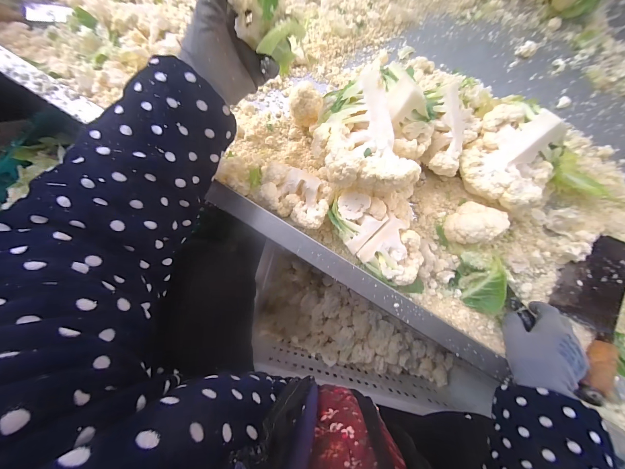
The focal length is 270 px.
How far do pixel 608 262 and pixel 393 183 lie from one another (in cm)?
40.9

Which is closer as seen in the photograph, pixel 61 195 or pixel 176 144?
pixel 61 195

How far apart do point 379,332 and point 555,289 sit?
312 millimetres

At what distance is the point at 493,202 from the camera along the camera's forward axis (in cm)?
43.6

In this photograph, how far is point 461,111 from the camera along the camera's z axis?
41.1cm

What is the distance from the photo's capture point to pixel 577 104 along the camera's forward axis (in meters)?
0.488

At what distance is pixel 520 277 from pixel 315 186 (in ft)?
1.185

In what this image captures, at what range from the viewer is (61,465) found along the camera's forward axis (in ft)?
0.317

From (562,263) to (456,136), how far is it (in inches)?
10.72

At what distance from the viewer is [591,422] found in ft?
0.896

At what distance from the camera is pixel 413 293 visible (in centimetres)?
39.6

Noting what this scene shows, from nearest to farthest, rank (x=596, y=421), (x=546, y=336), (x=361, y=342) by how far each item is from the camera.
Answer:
(x=596, y=421) < (x=546, y=336) < (x=361, y=342)

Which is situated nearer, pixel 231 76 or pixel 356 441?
pixel 356 441

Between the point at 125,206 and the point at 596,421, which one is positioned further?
the point at 596,421

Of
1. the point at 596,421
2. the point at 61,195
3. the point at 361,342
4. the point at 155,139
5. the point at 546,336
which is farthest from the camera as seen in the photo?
the point at 361,342

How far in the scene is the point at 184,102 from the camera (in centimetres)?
24.7

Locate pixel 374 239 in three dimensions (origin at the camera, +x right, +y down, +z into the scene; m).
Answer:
(0.082, 0.006, 0.362)

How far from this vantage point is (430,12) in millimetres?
487

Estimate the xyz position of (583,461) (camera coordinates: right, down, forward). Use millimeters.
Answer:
(258, 217, 259)

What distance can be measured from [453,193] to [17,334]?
1.641 feet

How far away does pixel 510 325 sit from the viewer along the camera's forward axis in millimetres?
371

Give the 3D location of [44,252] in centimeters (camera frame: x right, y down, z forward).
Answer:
(-17.7, 1.2, 18.0)

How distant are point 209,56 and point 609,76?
68.4 centimetres
